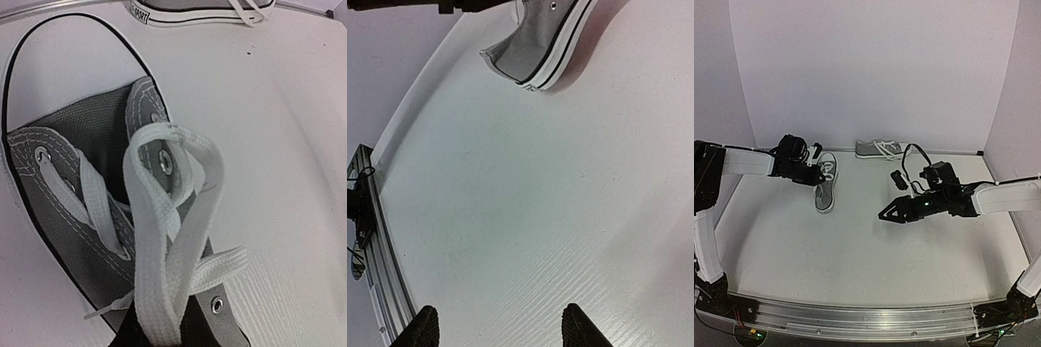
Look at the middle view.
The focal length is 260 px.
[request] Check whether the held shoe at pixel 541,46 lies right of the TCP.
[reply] yep
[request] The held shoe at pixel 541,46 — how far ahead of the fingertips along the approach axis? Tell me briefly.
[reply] That'd be 20.5 cm.
